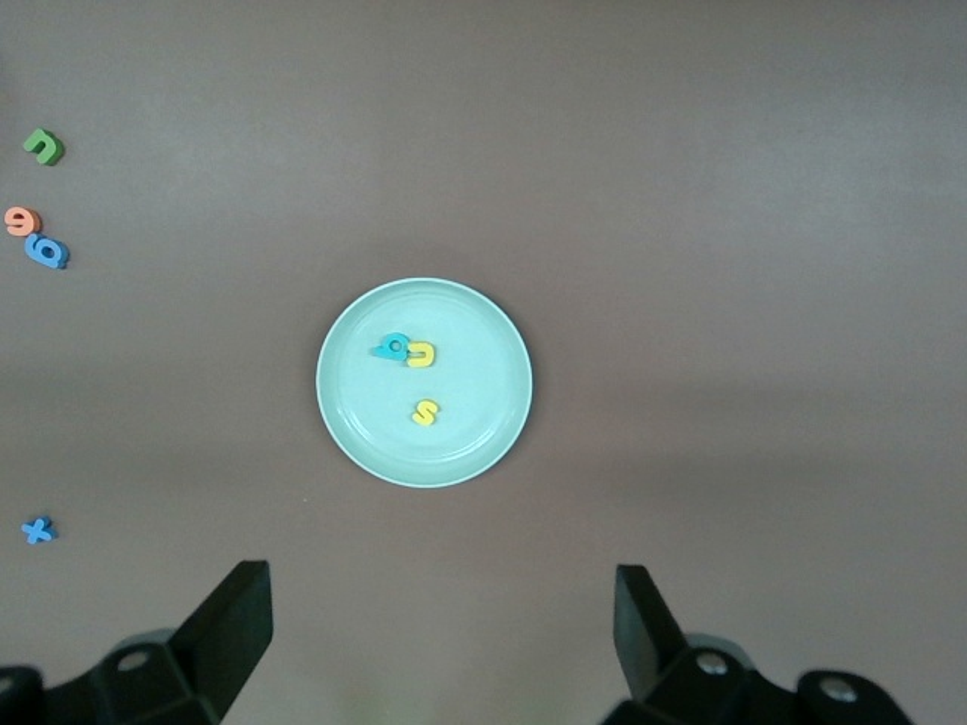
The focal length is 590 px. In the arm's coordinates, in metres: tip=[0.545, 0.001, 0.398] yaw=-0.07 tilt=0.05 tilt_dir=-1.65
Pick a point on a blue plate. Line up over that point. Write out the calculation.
Blue plate: pixel (478, 384)
Spot straight below the gripper: (471, 357)
Gap right in the picture ≈ 0.006 m
Gap up in the picture ≈ -0.027 m
Picture right, in the arm's axes = (cos(yaw), sin(yaw)) = (cos(-0.07), sin(-0.07)) = (0.998, -0.070)
Picture up, in the arm's axes = (-sin(yaw), cos(yaw)) = (0.070, 0.998)
Move = gap right × picture right + gap up × picture up = 0.006 × (0.998, -0.070) + (-0.027) × (0.070, 0.998) = (0.004, -0.027) m
Target = tip + move = (0.545, 0.001) + (0.004, -0.027) = (0.549, -0.026) m
Length of the move = √(0.004² + (-0.027)²) = 0.027 m
Lined up to begin with (within 0.02 m)? 0.027 ≥ 0.02, so no
